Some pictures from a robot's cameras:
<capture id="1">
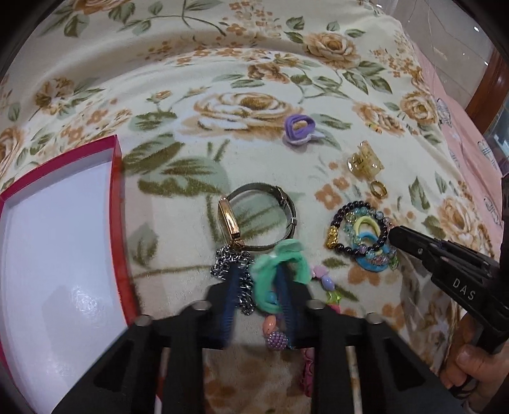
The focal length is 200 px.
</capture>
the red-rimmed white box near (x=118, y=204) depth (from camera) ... 13.4 centimeters
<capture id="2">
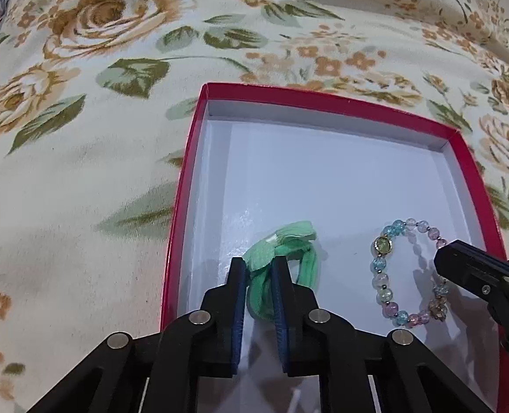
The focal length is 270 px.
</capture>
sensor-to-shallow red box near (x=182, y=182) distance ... 12.5 centimeters
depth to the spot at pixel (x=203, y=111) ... 15.9 centimeters
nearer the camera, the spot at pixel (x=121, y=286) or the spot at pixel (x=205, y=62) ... the spot at pixel (x=121, y=286)
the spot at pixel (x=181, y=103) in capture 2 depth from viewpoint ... 20.6 centimeters
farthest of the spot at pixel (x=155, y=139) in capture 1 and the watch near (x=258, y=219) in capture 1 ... the spot at pixel (x=155, y=139) in capture 1
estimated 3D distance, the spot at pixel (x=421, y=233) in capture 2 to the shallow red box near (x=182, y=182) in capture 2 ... 15.4 centimeters
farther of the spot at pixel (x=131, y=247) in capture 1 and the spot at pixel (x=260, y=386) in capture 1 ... the spot at pixel (x=131, y=247) in capture 1
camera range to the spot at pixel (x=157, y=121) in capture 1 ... 19.3 centimeters
